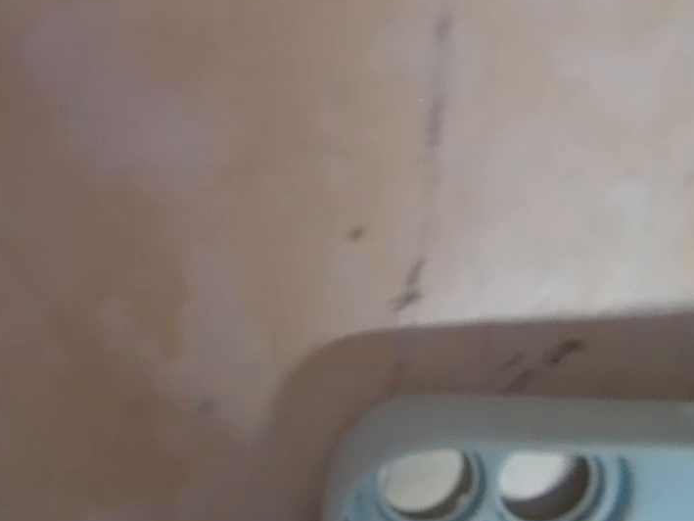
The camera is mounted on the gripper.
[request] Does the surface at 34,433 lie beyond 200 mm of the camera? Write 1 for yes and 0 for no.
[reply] 0
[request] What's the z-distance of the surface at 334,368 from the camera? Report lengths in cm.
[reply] 9.1 cm
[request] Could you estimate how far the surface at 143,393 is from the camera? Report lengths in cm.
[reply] 8.7 cm
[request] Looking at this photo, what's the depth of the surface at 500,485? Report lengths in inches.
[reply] 4.0 in
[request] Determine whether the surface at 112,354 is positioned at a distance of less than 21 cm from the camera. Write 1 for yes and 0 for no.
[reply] 1
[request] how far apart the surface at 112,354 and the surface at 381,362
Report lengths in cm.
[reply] 3.6 cm
